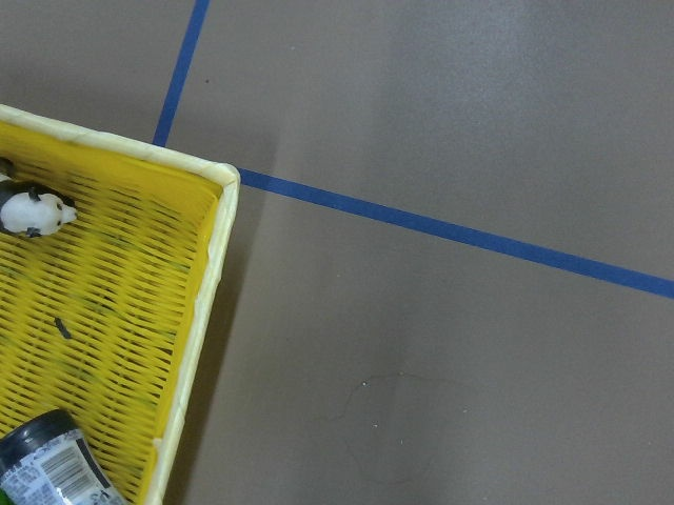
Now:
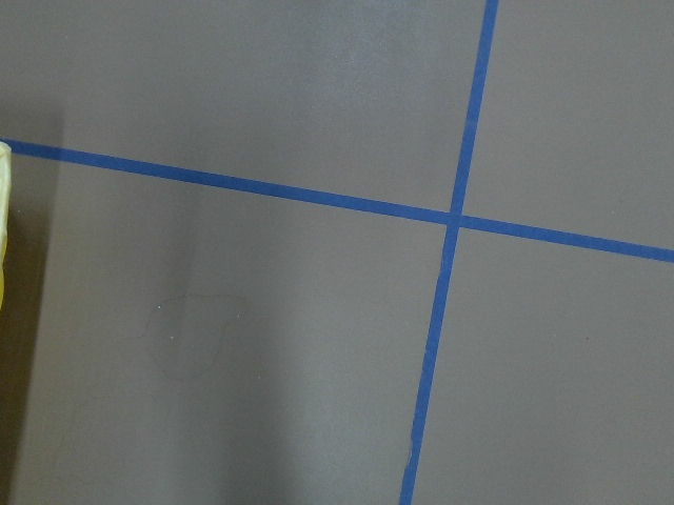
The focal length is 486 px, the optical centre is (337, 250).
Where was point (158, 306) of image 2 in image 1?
[361, 383]
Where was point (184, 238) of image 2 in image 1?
[404, 301]
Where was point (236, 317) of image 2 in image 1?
[459, 412]
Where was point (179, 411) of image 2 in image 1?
out of view
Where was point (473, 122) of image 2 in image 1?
out of view
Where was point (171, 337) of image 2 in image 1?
[372, 425]
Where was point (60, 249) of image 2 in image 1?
[253, 297]
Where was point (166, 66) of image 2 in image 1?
[407, 88]
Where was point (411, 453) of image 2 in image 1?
out of view
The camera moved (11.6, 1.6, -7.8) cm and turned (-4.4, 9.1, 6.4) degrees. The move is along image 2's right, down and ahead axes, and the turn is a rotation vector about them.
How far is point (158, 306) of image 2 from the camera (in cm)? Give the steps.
In image 1: (361, 383)
Lens distortion: small
Corrected for the turn = (361, 383) rotated by (4.4, -9.1, -6.4) degrees = (296, 345)
Shift in x = 296 - 158 = 138 px
Pixels from centre = 296 - 337 = -41 px
Depth = (focal length · move right - pixels from centre · move ahead) / shift = (486 · 11.6 - (-41) · (-7.8)) / 138 = (5637.6 - 319.8) / 138 = 5317.8 / 138 = 38.5 cm
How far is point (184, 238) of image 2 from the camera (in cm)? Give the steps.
In image 1: (404, 301)
Lens distortion: small
Corrected for the turn = (404, 301) rotated by (4.4, -9.1, -6.4) degrees = (329, 260)
Shift in x = 329 - 184 = 145 px
Pixels from centre = 329 - 337 = -8 px
Depth = (focal length · move right - pixels from centre · move ahead) / shift = (486 · 11.6 - (-8) · (-7.8)) / 145 = (5637.6 - 62.4) / 145 = 5575.2 / 145 = 38.4 cm
